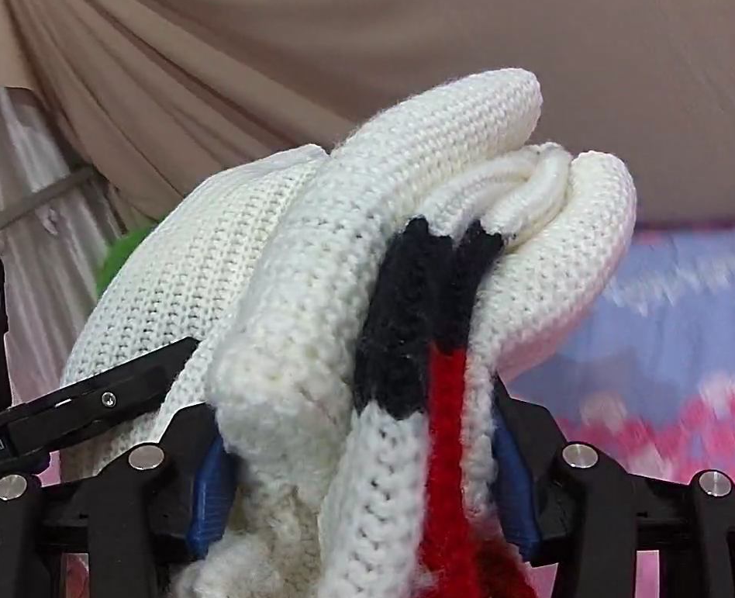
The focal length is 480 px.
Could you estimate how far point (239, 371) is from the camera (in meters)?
0.093

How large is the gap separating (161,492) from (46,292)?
96.2cm

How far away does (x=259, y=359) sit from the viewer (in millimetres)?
94

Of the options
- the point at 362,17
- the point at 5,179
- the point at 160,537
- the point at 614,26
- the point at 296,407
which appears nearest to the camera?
the point at 160,537

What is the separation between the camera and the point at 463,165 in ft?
0.432

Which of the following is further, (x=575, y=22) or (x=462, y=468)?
(x=575, y=22)

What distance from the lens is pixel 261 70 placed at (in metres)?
0.522

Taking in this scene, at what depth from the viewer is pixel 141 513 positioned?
0.220ft

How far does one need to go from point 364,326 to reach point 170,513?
0.186ft

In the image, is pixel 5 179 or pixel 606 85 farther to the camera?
pixel 5 179

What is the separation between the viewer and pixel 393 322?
0.101 meters

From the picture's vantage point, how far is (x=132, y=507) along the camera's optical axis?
68 mm

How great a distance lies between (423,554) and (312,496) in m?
0.029

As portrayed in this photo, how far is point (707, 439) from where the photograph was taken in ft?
0.885

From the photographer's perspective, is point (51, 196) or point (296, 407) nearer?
point (296, 407)

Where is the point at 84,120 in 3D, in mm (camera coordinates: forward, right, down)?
(764, -555, -332)

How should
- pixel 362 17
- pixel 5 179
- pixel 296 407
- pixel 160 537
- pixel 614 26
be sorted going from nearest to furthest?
pixel 160 537, pixel 296 407, pixel 614 26, pixel 362 17, pixel 5 179

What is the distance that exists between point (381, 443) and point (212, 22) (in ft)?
1.863

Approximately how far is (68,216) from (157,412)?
0.938m

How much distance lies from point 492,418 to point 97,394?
0.377 feet

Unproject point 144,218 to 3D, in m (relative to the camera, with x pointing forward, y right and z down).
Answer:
(0.915, -0.469, -0.160)

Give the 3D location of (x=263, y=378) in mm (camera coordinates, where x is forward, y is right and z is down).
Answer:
(92, -20, 16)

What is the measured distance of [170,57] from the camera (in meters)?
0.557
